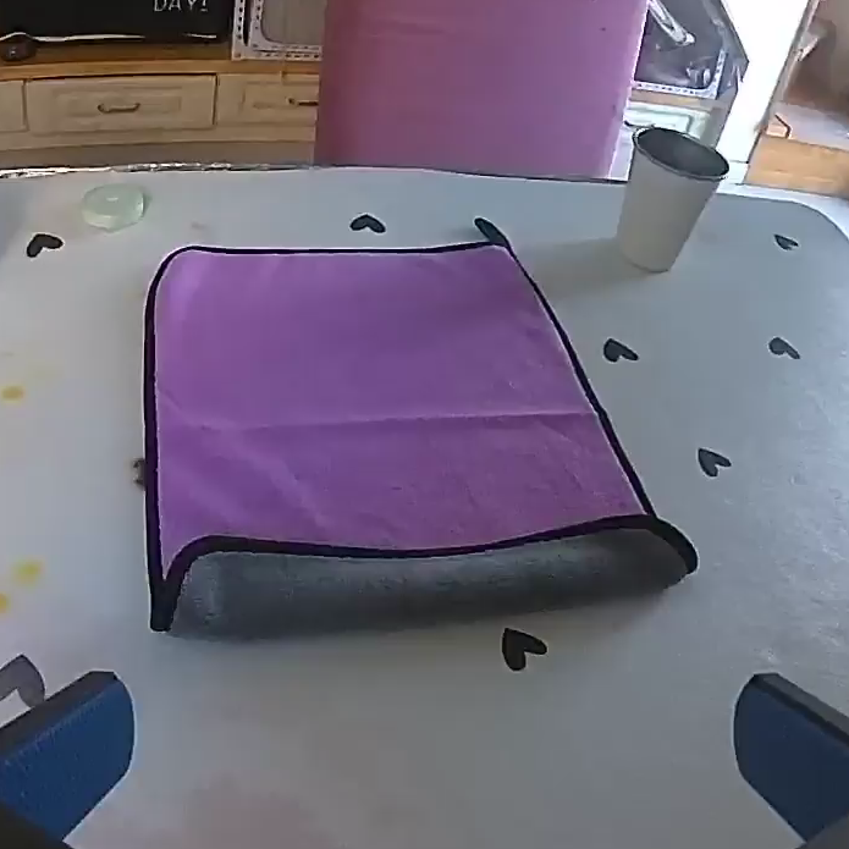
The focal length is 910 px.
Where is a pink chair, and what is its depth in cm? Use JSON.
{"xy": [480, 43], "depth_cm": 188.2}
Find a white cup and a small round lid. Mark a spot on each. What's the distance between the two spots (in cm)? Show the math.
White cup: at (670, 214), depth ≈ 69.6 cm
Small round lid: at (116, 208), depth ≈ 65.0 cm
Difference across the image ≈ 43.2 cm
Depth difference = 69.6 − 65.0 = 4.6 cm
Total distance = √(difference across the image² + depth difference²) = √(43.2² + 4.6²) = 43.4 cm
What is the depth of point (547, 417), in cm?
58.5
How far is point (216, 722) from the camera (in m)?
0.403
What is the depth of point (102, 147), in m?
2.069
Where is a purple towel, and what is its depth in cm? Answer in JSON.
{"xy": [370, 409], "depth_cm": 55.9}
